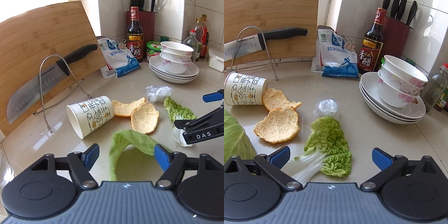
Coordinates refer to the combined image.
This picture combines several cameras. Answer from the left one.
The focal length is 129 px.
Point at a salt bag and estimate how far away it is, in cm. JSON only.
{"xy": [118, 60], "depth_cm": 41.3}
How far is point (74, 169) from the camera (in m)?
0.076
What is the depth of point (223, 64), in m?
0.466
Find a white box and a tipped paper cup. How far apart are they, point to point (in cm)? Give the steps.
White box: pixel (216, 60), depth ≈ 48.0 cm
Tipped paper cup: pixel (90, 115), depth ≈ 23.6 cm
Offset across the image ≈ 57.9 cm
Depth offset = 48.0 - 23.6 = 24.4 cm
Straight-line distance = √(offset across the image² + depth offset²) = √(57.9² + 24.4²) = 62.8 cm
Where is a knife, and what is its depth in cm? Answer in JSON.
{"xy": [44, 81], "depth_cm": 24.1}
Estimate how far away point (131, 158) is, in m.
0.225
